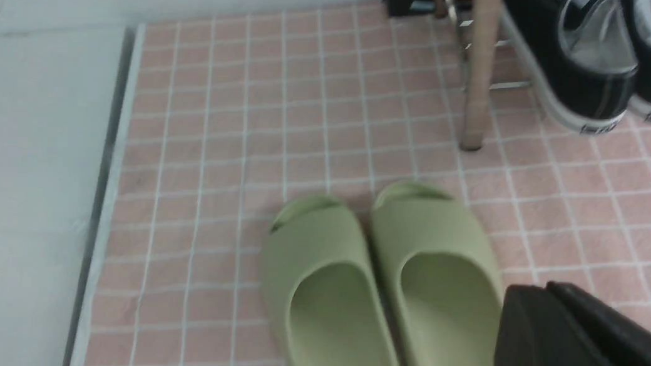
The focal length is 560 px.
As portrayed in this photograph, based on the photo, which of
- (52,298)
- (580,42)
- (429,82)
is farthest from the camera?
(429,82)

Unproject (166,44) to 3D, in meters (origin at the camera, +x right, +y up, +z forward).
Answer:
(-0.216, 0.188, 0.768)

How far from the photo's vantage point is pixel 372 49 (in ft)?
2.35

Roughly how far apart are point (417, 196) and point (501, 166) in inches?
4.01

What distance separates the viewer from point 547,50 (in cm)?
52.2

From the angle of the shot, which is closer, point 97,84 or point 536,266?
point 536,266

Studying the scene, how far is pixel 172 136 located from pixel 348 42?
0.25 meters

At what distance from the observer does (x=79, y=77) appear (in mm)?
763

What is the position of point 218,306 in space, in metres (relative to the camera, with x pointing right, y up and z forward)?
(-0.105, -0.120, 0.549)

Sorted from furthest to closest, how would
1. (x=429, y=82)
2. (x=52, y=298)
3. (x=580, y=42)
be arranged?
(x=429, y=82)
(x=52, y=298)
(x=580, y=42)

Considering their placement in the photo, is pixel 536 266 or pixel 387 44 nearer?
pixel 536 266

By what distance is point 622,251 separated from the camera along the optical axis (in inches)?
21.06

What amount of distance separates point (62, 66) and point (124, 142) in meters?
0.19

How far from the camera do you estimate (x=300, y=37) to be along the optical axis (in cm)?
74.5

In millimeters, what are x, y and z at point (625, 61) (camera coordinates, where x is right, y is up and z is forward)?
(249, 101, 474)

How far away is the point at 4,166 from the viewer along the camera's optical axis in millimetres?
692

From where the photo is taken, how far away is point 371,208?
1.935 ft

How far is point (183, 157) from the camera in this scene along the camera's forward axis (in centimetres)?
65.6

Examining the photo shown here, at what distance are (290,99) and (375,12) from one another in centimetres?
18.0

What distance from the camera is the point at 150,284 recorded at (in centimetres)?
57.1

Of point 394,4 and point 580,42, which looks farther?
point 394,4

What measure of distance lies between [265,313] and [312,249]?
9.6 cm

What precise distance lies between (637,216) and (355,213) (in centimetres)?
27.4
